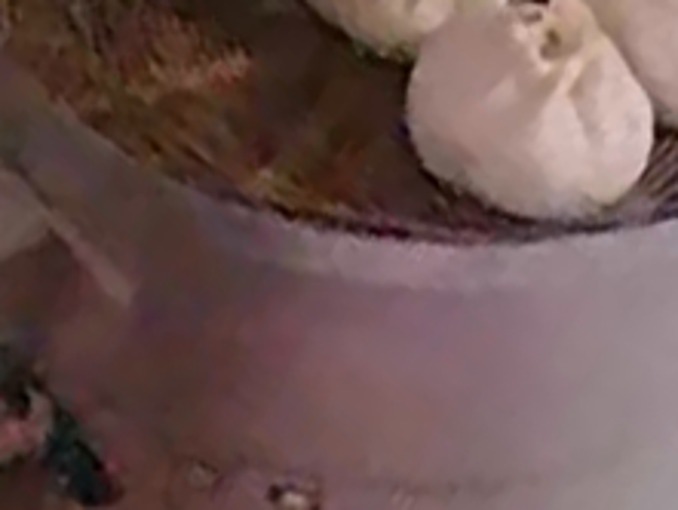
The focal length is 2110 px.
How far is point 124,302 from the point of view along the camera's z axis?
60.0cm

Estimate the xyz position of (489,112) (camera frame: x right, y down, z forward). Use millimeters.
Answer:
(43, -40, 597)

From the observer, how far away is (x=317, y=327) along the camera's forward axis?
22.49 inches

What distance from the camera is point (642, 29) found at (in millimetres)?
638

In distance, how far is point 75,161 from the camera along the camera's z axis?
0.59 metres

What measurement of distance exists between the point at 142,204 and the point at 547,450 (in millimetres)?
134

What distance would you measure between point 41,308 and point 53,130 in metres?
0.06

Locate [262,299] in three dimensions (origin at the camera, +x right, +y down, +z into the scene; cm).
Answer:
(-2.1, 1.2, 57.4)

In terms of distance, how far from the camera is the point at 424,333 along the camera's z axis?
56.7 cm

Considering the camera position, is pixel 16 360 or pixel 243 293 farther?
pixel 16 360

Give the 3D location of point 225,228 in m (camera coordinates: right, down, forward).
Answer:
(-0.031, -0.007, 0.575)

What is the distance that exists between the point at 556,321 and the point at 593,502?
82 mm

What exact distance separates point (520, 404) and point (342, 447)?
5.1 cm

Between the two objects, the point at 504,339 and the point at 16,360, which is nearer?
the point at 504,339

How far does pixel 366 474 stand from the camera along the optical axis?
1.946 ft

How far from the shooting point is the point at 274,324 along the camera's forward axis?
57.6 cm

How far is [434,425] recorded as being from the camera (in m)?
0.59

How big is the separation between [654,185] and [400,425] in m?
0.12

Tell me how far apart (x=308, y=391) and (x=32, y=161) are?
0.10 meters

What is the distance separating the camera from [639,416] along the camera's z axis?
1.994ft
